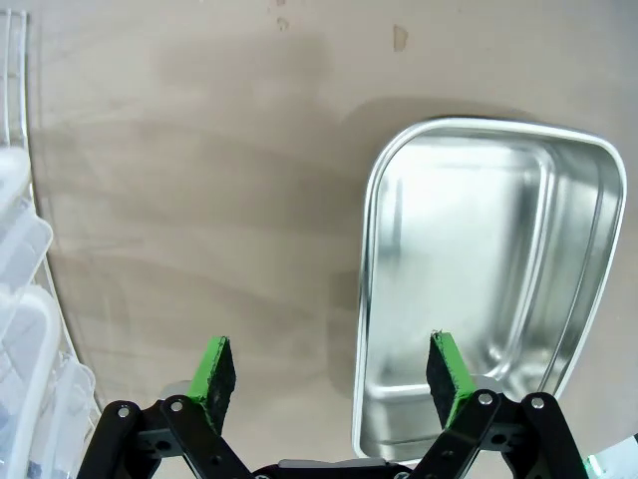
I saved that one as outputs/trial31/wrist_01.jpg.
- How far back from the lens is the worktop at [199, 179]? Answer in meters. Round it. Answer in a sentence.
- The range from the camera to the worktop at [199, 179] is 0.17 m.
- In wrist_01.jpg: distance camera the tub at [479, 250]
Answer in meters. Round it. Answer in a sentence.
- The picture puts the tub at [479, 250] at a depth of 0.19 m.
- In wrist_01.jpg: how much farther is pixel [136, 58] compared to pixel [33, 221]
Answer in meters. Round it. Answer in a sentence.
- The depth gap between pixel [33, 221] and the farther pixel [136, 58] is 0.04 m.
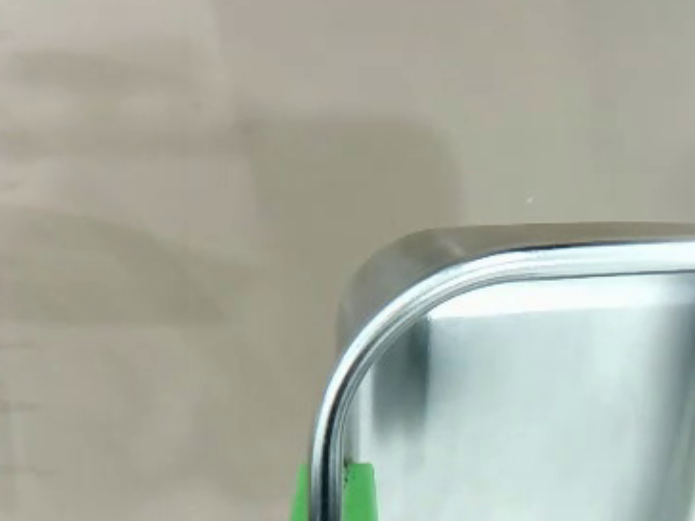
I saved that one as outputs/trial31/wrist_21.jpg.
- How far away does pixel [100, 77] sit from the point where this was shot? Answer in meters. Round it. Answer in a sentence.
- Looking through the camera, pixel [100, 77] is about 0.31 m away.
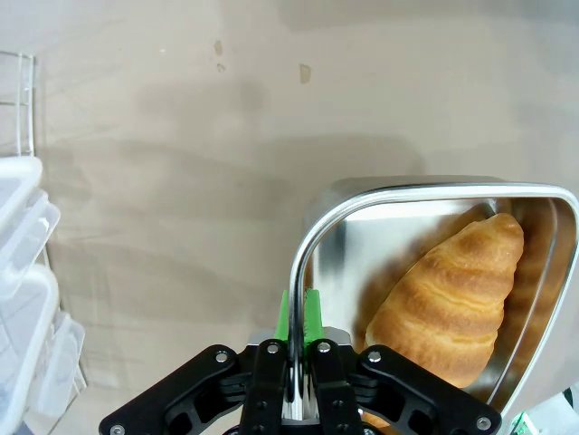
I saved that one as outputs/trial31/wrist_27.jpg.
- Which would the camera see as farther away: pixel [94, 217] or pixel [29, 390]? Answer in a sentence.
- Of pixel [94, 217] and pixel [29, 390], the one with the larger depth is pixel [94, 217].
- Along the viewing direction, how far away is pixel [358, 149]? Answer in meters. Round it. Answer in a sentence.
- From the lens, pixel [358, 149] is about 0.21 m away.
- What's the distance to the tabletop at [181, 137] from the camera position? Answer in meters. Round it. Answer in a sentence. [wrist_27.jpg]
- The depth of the tabletop at [181, 137] is 0.20 m.
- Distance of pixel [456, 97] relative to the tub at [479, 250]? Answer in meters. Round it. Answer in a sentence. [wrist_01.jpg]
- As the crow flies, the tub at [479, 250] to pixel [456, 97] is 0.08 m.
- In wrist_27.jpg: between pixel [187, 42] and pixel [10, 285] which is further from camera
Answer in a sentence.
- Between pixel [187, 42] and pixel [10, 285], the more distant from the lens is pixel [187, 42].
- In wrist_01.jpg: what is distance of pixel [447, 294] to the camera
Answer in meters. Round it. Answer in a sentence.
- The distance from the camera to pixel [447, 294] is 0.20 m.
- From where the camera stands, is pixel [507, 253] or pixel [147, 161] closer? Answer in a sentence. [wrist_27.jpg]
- From the camera's viewpoint, the closer of pixel [507, 253] and pixel [147, 161] is pixel [507, 253].
